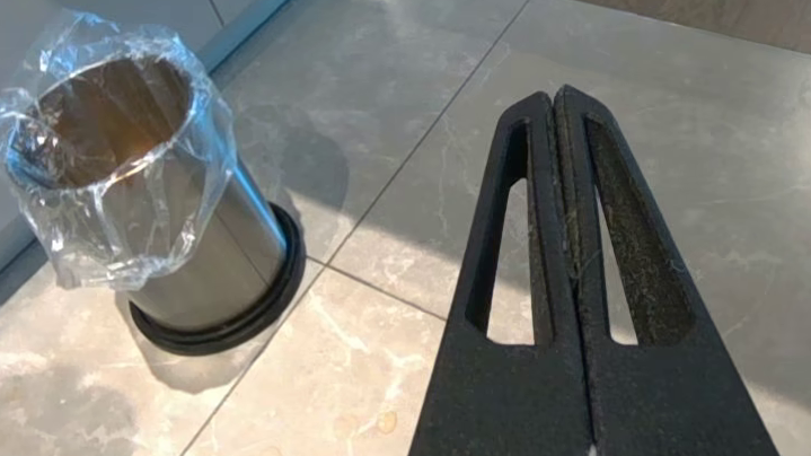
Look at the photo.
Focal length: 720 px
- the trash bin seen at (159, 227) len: 0.404 m.
